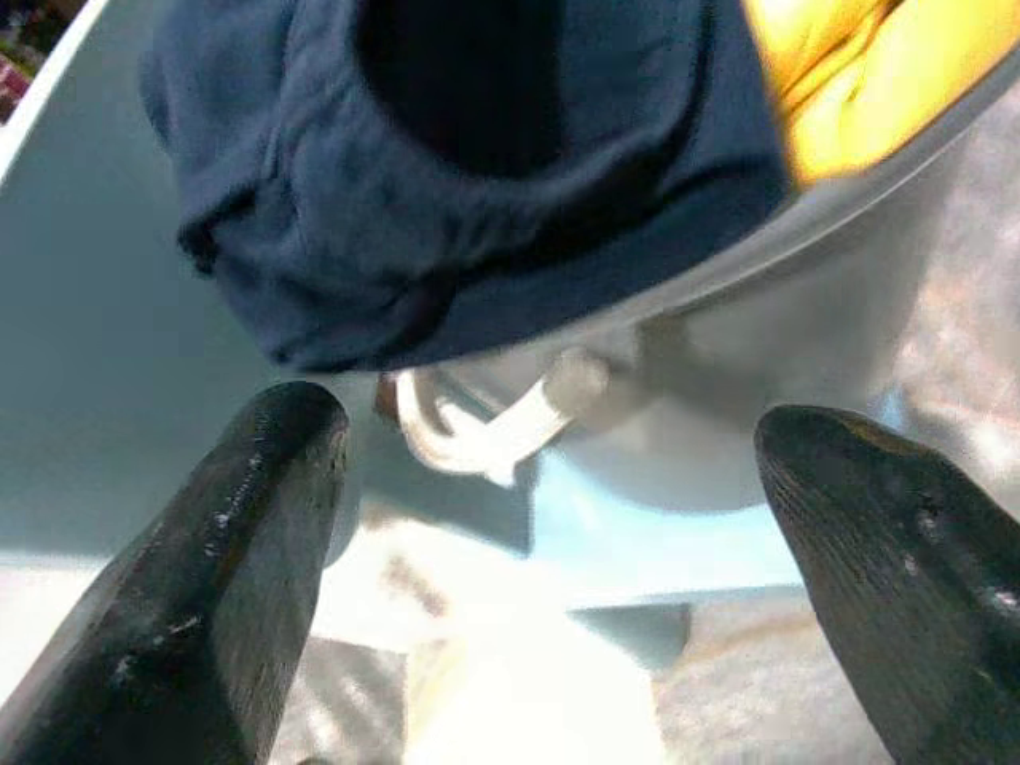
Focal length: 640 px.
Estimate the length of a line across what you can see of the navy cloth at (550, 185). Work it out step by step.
True size ≈ 15.2 cm
Edge pixels: (179, 185), (788, 185)
Size in the image = 788 − 179 = 609 px
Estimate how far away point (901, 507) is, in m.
0.068
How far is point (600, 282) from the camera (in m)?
0.158
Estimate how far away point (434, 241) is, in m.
0.143
